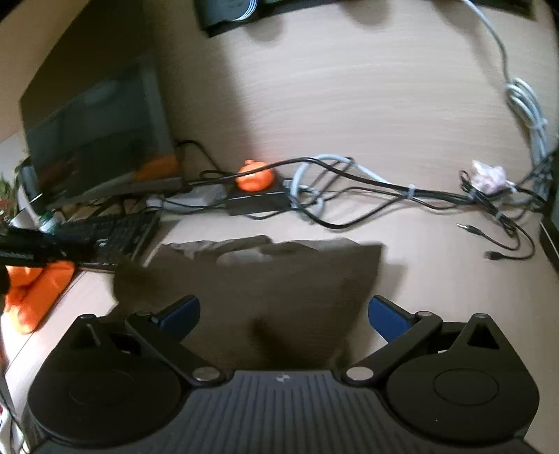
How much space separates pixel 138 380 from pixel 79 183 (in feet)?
1.971

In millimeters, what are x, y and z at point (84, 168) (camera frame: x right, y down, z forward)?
(-416, -146, 411)

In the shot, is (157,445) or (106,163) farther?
(106,163)

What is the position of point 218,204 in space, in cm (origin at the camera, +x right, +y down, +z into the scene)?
(-11.5, -6.0, 44.8)

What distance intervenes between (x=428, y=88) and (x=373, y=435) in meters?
0.357

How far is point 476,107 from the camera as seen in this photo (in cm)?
23.7

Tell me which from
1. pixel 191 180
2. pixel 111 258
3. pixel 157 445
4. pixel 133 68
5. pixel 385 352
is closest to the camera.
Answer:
pixel 157 445

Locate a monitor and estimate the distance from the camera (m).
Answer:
[94,129], 0.347 m

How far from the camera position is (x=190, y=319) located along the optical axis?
108 mm

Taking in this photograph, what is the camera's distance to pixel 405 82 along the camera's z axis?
264 mm

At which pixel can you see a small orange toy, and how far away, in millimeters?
(254, 176), 390 millimeters

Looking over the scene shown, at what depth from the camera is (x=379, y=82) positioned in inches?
10.97

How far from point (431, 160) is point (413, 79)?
11.5cm

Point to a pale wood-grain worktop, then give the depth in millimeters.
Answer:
(402, 94), 276 millimeters

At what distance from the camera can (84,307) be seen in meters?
0.312

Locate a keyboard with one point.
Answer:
[112, 234]

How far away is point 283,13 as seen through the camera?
0.256m

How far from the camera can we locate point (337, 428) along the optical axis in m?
0.040

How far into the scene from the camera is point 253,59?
1.038ft

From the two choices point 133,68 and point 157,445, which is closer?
point 157,445

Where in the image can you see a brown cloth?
(273, 290)

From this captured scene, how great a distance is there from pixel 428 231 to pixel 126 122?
45.1cm
